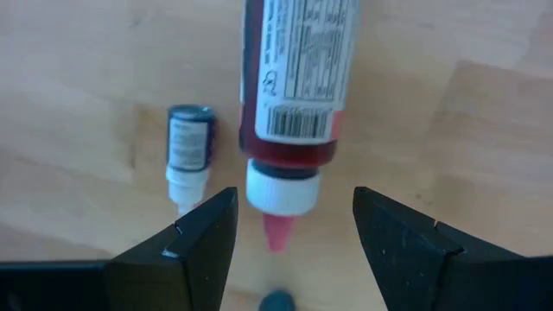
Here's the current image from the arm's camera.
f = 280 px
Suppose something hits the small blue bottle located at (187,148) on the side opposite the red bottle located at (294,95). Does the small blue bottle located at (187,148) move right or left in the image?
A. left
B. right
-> B.
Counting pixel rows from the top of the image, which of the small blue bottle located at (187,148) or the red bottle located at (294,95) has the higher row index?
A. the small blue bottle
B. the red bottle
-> A.
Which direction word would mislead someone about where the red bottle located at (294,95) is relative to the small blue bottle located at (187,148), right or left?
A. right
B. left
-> B.
